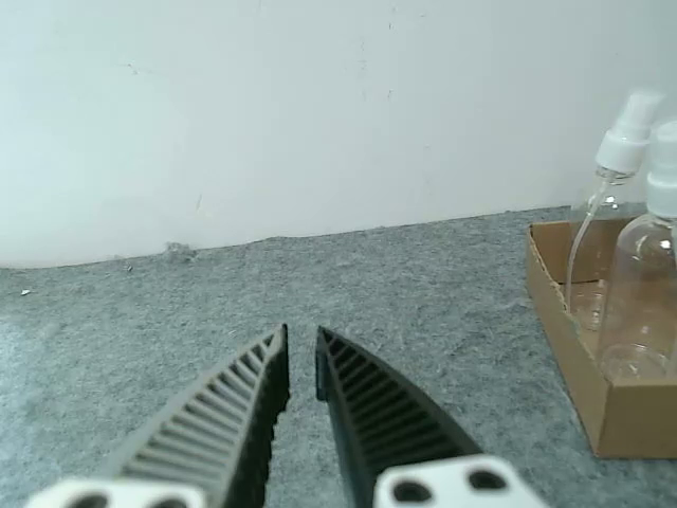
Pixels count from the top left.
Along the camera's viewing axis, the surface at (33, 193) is 48.4 centimeters out.
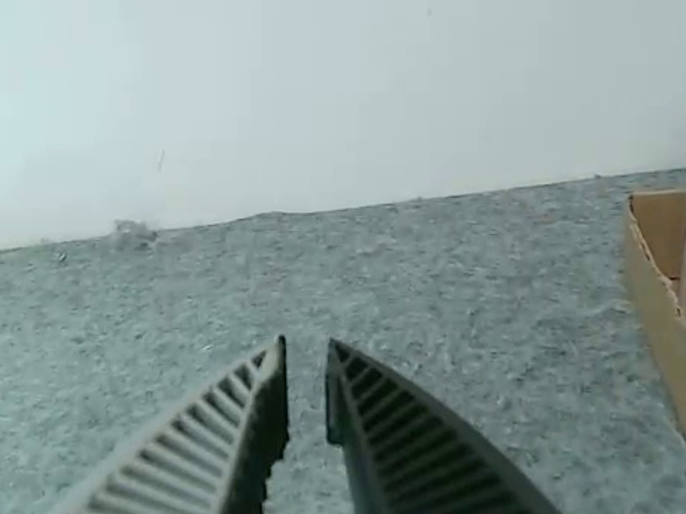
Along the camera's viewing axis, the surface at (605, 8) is 41.7 centimeters out.
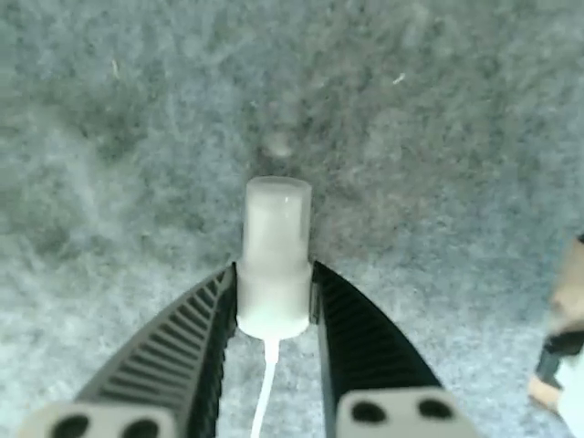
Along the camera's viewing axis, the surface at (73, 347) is 14.6 centimeters out.
